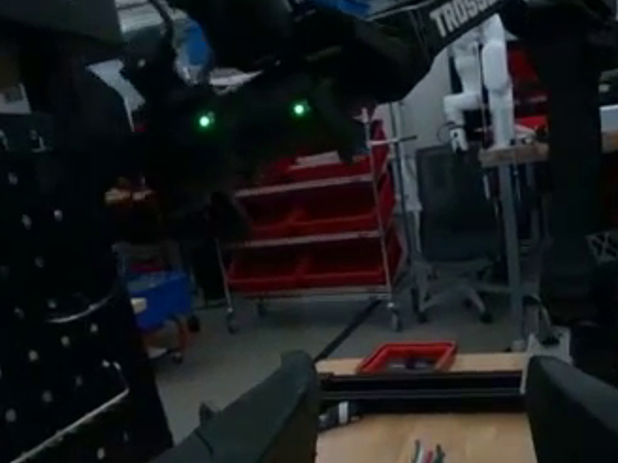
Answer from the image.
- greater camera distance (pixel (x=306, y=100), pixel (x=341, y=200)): pixel (x=341, y=200)
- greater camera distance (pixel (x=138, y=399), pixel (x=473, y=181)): pixel (x=473, y=181)
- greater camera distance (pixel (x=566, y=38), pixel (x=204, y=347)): pixel (x=204, y=347)
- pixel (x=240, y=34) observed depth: 37.6 centimetres
